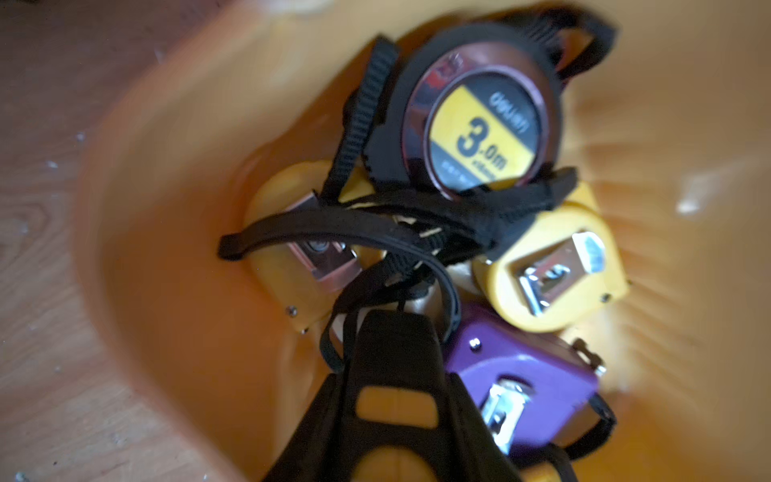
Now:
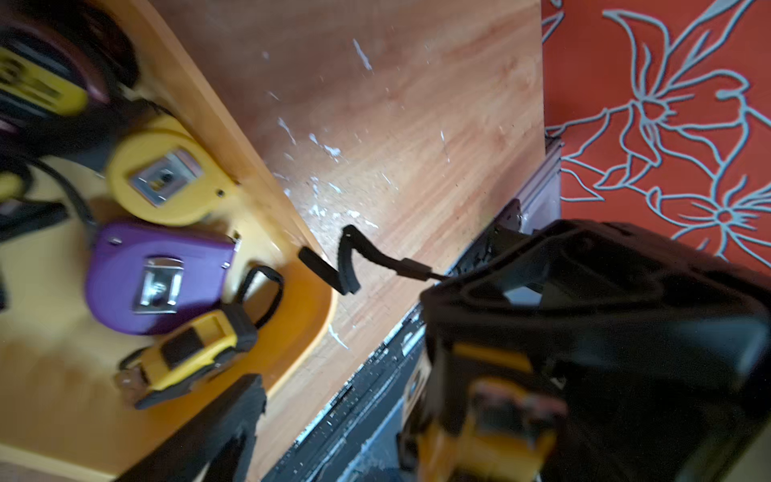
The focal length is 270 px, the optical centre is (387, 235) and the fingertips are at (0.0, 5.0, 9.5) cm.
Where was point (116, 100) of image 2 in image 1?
[543, 169]
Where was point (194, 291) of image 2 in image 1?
[529, 428]
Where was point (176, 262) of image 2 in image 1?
[526, 389]
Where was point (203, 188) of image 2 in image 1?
[591, 289]
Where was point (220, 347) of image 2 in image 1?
out of view
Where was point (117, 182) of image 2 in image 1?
[501, 267]
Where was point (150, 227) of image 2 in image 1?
[510, 331]
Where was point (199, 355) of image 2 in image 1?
out of view
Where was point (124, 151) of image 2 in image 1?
[531, 230]
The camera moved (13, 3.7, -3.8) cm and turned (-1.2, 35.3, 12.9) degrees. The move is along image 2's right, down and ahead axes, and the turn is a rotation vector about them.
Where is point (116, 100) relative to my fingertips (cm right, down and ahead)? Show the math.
In image 1: (543, 169)
Lens distortion: small
Corrected for the turn = (543, 169) rotated by (1.2, -35.3, -12.9) degrees = (347, 159)
Parallax in x = 347 − 116 = 231 px
Pixels from centre = 347 − 387 = -40 px
Depth = (focal length × move right − pixels from centre × move ahead) ÷ parallax = (270 × 13 − (-40) × (-3.8)) ÷ 231 = (3510 − 152) ÷ 231 = 3358 ÷ 231 = 14.5 cm
Right of the camera ≈ -14.6 cm
Down from the camera ≈ -6.8 cm
Offset = (right, down, depth) − fingertips = (-14.6, -6.8, 14.5) − (0.0, 5.0, 9.5) = (-14.6, -11.8, 5.0) cm
Between the fingers? no
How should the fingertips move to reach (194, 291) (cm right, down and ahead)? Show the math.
In image 1: (529, 428)
Lens distortion: small
Corrected for the turn = (529, 428) rotated by (1.2, -35.3, -12.9) degrees = (384, 380)
Parallax in x = 384 − 194 = 190 px
Pixels from centre = 384 − 387 = -3 px
Depth = (focal length × move right − pixels from centre × move ahead) ÷ parallax = (270 × 13 − (-3) × (-3.8)) ÷ 190 = (3510 − 11.4) ÷ 190 = 3498.6 ÷ 190 = 18.4 cm
Right of the camera ≈ -13.2 cm
Down from the camera ≈ 3.6 cm
Offset = (right, down, depth) − fingertips = (-13.2, 3.6, 18.4) − (0.0, 5.0, 9.5) = (-13.2, -1.4, 8.9) cm
Between the fingers? no
